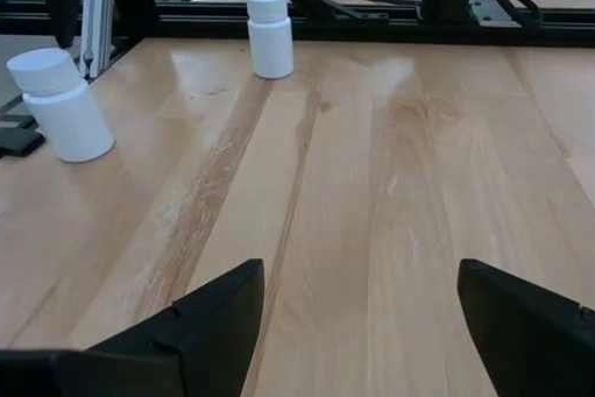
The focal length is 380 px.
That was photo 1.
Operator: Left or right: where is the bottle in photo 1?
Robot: Left.
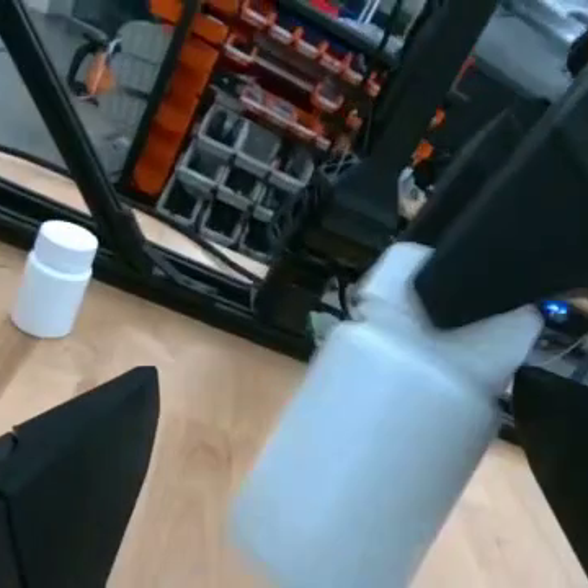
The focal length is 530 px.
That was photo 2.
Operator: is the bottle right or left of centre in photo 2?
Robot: Left.
